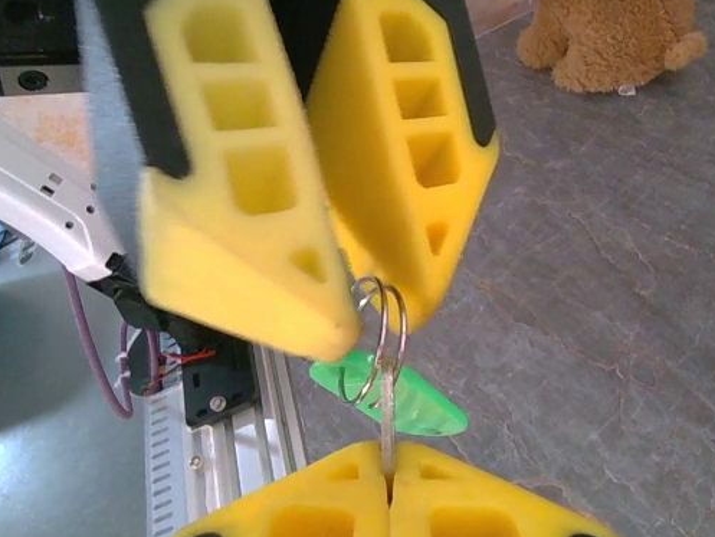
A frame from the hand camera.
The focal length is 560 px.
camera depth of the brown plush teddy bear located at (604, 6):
19 in
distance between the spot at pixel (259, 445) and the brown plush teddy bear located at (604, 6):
19 in
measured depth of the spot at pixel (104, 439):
21 in
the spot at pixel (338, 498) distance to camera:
3 in
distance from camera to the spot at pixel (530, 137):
22 in
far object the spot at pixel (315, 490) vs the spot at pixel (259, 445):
the spot at pixel (259, 445)
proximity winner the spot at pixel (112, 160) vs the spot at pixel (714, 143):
the spot at pixel (112, 160)
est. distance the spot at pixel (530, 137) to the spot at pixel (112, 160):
20 in
